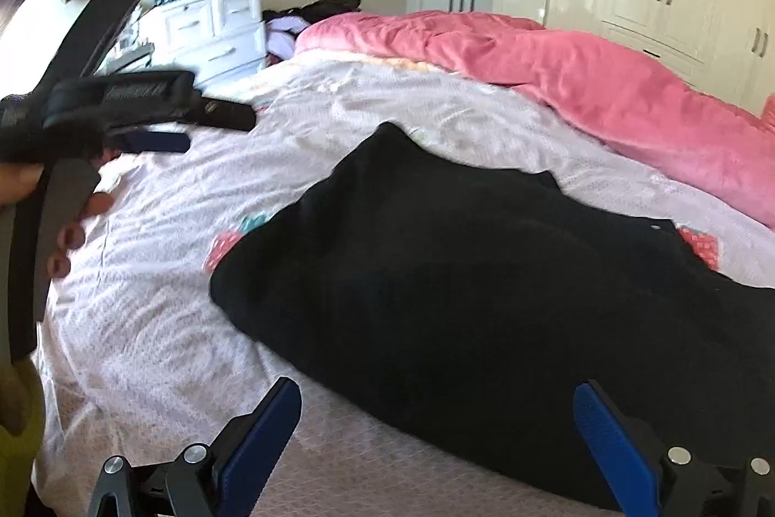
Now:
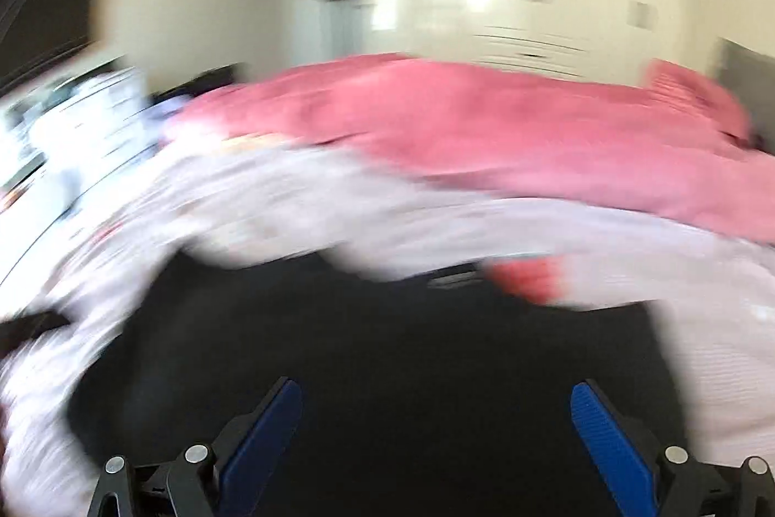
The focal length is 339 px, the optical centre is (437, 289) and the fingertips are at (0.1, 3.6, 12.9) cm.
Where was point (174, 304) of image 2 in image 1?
[380, 181]
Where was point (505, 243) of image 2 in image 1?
[677, 215]
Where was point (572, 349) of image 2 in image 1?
[738, 309]
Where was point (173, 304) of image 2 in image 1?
[378, 181]
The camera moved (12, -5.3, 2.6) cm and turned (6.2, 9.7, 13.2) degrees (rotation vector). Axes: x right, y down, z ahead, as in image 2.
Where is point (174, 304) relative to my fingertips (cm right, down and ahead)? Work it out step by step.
Match in image 1: (380, 181)
Lens distortion: too large to triangulate
Depth ≈ 21.2 cm
Right of the camera ≈ -21.3 cm
Down from the camera ≈ 1.2 cm
Offset = (right, down, depth) - fingertips = (-21.3, 1.2, 21.2) - (0.1, 3.6, 12.9) = (-21.4, -2.4, 8.3) cm
Would the fingertips close on that exact spot? no
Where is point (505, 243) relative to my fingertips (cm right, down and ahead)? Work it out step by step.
Match in image 1: (677, 215)
Lens distortion: too large to triangulate
Depth ≈ 31.1 cm
Right of the camera ≈ 6.4 cm
Down from the camera ≈ -4.3 cm
Offset = (right, down, depth) - fingertips = (6.4, -4.3, 31.1) - (0.1, 3.6, 12.9) = (6.3, -7.9, 18.2) cm
Would the fingertips close on that exact spot? no
